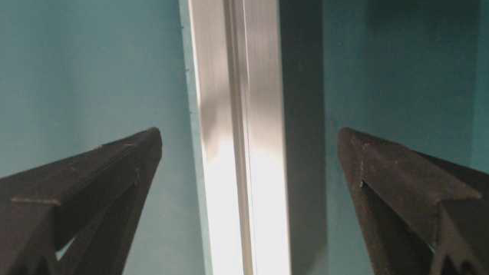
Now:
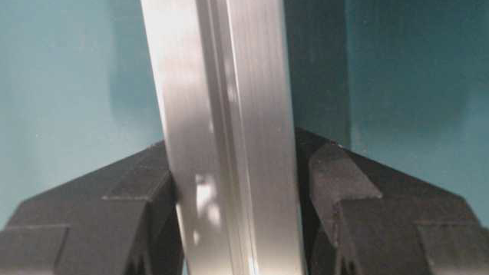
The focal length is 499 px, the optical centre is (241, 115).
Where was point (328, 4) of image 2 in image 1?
[310, 25]
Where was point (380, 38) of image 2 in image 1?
[347, 51]
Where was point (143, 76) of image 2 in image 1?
[174, 71]
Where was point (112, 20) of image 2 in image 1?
[155, 29]
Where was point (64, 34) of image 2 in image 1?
[118, 38]
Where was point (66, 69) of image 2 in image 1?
[117, 64]
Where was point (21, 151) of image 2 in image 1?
[76, 126]
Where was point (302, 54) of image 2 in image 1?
[291, 60]
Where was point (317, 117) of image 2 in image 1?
[300, 107]
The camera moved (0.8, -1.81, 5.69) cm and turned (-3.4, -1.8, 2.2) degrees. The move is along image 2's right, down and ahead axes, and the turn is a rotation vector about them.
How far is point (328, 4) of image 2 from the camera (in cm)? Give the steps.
Match in image 1: (310, 25)
Lens distortion: small
With the camera's turn undone = (310, 25) rotated by (3.4, 1.8, -2.2) degrees = (323, -9)
Disparity in y = -9 - 4 = -13 px
Pixels from centre = -9 - 115 = -124 px
Depth = (focal length × move down - pixels from centre × move ahead) / disparity = (499 × (-1.81) - (-124) × 5.69) / (-13) = (-903.19 - (-705.56)) / (-13) = -197.63 / (-13) = 15.2 cm
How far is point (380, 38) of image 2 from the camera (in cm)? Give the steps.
Match in image 1: (347, 51)
Lens distortion: small
With the camera's turn undone = (347, 51) rotated by (3.4, 1.8, -2.2) degrees = (361, 16)
Disparity in y = 16 - 38 = -22 px
Pixels from centre = 16 - 115 = -99 px
Depth = (focal length × move down - pixels from centre × move ahead) / disparity = (499 × (-1.81) - (-99) × 5.69) / (-22) = (-903.19 - (-563.31)) / (-22) = -339.88 / (-22) = 15.4 cm
